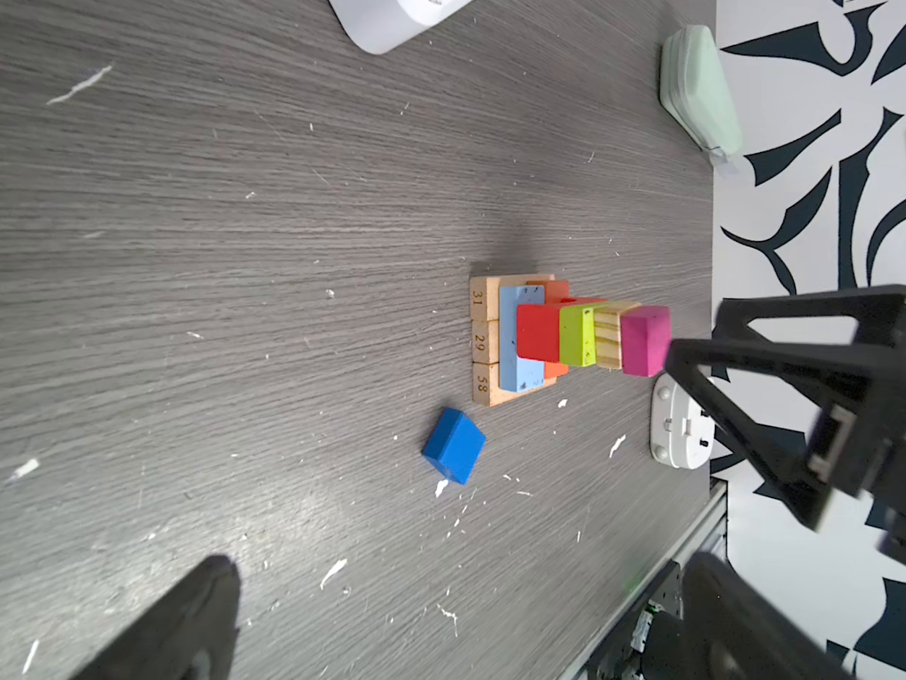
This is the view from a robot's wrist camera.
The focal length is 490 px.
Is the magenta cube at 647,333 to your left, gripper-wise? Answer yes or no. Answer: No
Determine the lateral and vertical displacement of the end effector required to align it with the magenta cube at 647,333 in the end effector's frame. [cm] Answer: Right 10.2cm; down 3.5cm
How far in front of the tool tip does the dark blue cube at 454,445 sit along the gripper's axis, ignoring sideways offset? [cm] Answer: 15.1cm
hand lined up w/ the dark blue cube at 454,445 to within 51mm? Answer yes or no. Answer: No
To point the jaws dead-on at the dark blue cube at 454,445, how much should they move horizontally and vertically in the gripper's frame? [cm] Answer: Right 0.4cm; down 10.0cm
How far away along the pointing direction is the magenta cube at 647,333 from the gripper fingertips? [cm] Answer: 15.4cm
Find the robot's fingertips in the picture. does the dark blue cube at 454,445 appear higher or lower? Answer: Higher
